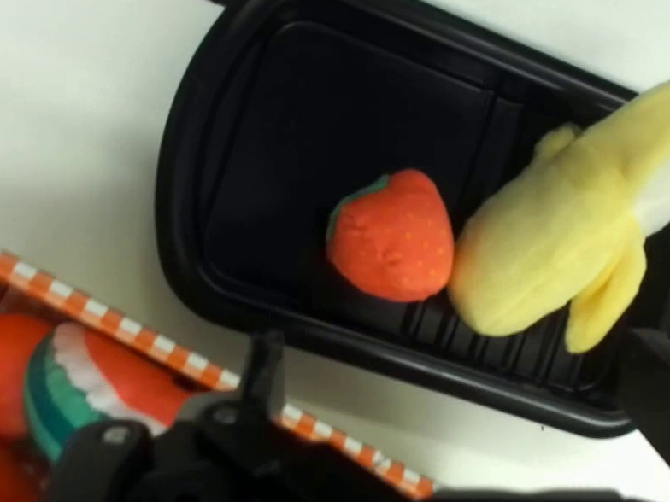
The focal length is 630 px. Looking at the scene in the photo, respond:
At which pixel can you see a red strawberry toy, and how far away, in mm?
[394, 239], 239 mm

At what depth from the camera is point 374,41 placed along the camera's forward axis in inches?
11.10

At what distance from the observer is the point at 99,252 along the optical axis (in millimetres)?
269

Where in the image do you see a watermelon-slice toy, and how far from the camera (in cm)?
(107, 371), 18.7 cm

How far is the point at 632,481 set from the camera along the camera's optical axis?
12.44 inches

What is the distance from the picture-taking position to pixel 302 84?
280mm

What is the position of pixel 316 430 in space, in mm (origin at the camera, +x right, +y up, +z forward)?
(-5, -53, 184)

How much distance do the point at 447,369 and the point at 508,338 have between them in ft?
0.154

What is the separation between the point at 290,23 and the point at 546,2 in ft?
0.412

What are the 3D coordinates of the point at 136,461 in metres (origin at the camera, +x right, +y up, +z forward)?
(-0.032, -0.034, 0.101)

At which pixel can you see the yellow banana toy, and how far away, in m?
(548,226), 0.240 m

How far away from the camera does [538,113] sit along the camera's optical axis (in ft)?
0.975

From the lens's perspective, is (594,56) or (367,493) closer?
(367,493)

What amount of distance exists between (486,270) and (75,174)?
176 mm

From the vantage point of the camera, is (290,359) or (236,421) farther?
(290,359)

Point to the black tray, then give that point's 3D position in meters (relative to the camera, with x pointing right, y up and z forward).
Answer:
(290, 115), at (-0.020, 0.060, 0.279)

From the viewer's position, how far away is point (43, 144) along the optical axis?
0.264 metres

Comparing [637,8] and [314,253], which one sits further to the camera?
[637,8]

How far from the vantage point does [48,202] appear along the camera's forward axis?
0.264m

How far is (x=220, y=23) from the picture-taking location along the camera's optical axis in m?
0.249

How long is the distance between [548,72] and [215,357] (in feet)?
0.630
